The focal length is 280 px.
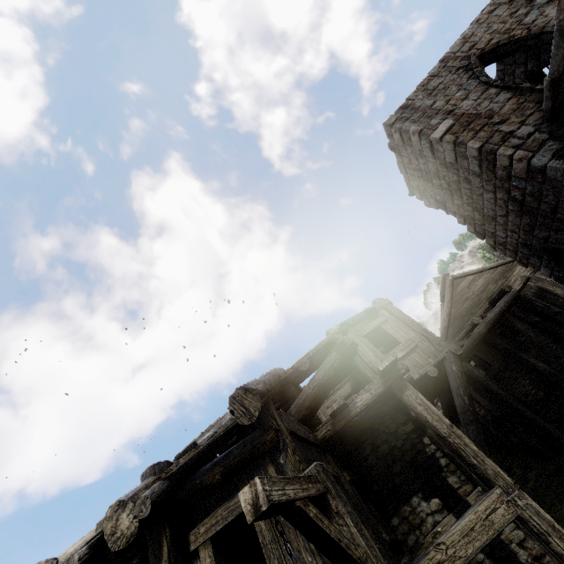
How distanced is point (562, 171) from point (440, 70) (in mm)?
5851

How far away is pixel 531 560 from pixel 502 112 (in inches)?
425

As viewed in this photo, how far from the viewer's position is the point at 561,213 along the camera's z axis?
7789 millimetres

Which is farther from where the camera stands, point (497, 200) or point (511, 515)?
point (497, 200)

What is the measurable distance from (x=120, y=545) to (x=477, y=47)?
50.3ft

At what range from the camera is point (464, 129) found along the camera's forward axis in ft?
27.8

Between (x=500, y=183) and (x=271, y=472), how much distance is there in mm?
9932

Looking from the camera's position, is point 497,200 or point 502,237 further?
point 502,237

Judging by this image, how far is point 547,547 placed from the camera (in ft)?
14.6

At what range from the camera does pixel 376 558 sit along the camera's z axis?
8.18 ft

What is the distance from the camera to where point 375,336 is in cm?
1178

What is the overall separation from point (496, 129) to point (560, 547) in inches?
364

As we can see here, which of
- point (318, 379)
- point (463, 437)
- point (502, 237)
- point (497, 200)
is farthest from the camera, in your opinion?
point (502, 237)

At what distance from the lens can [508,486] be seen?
497cm

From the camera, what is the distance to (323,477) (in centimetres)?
289

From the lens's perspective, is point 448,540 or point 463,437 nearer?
point 448,540

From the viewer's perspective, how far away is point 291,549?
1.85m

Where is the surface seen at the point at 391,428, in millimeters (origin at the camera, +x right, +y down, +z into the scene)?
(3137, 4195, 8062)

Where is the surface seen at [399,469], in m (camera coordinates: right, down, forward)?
(3.11, 4.94, 7.45)

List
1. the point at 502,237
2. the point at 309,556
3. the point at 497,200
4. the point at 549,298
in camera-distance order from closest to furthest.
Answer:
the point at 309,556 → the point at 497,200 → the point at 502,237 → the point at 549,298

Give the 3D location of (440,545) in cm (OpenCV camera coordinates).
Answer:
(271, 451, 484)

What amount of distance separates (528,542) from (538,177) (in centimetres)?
847

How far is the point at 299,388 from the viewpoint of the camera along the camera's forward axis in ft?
34.3
